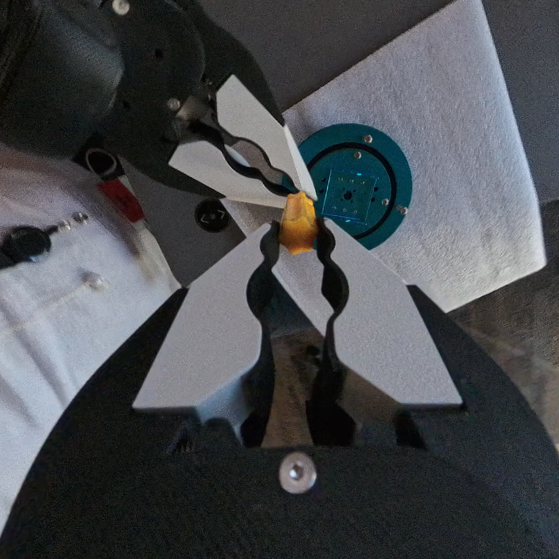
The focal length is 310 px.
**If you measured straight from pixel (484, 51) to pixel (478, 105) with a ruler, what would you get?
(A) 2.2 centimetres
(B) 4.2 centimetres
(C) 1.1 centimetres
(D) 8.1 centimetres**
B

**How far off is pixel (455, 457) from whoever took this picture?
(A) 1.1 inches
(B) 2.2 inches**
B

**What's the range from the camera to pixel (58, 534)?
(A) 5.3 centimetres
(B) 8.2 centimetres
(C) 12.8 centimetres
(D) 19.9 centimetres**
A

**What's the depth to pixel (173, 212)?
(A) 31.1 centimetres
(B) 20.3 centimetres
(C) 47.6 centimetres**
A

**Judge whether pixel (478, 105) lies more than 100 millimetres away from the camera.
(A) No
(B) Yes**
B

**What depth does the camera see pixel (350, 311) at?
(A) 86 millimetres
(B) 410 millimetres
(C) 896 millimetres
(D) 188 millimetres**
A

